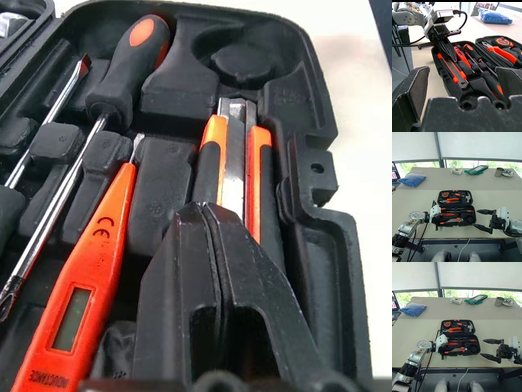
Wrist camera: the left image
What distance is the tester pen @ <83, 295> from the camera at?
0.088 meters
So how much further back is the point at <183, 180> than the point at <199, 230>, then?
0.039 meters
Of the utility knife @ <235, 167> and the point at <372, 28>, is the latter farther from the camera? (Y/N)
Y
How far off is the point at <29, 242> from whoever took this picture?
0.100 meters
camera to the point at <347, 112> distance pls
0.180 meters
